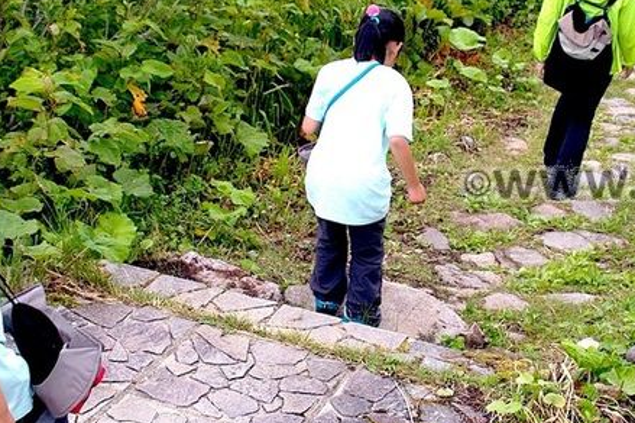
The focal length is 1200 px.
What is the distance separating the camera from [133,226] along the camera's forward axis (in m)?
6.14

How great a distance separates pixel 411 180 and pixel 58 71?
225 centimetres

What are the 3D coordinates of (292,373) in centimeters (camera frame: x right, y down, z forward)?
(-10, 65, 488)

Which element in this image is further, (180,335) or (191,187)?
(191,187)

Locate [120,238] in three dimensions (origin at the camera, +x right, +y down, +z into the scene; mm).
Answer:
(-990, 133, 6042)

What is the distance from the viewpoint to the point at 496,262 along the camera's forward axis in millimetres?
6571

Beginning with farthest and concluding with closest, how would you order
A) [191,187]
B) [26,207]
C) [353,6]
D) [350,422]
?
1. [353,6]
2. [191,187]
3. [26,207]
4. [350,422]

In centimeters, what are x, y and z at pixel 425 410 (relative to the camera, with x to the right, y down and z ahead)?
(42, 76, 462)

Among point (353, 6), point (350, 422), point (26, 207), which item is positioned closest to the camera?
point (350, 422)

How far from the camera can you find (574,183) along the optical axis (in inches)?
291

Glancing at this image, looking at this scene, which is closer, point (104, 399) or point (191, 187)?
point (104, 399)

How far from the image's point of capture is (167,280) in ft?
18.9

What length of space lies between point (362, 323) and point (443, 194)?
1923mm

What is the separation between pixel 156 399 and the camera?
471 cm

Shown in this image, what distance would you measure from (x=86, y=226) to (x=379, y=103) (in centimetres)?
173

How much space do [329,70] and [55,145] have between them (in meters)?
1.70

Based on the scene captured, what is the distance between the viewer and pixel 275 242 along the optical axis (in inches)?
262

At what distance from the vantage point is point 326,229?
18.3ft

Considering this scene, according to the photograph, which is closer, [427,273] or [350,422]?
[350,422]

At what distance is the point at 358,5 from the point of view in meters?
8.38

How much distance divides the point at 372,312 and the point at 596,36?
88.9 inches

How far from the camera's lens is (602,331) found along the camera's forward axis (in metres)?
5.41

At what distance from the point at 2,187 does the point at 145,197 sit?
2.57ft
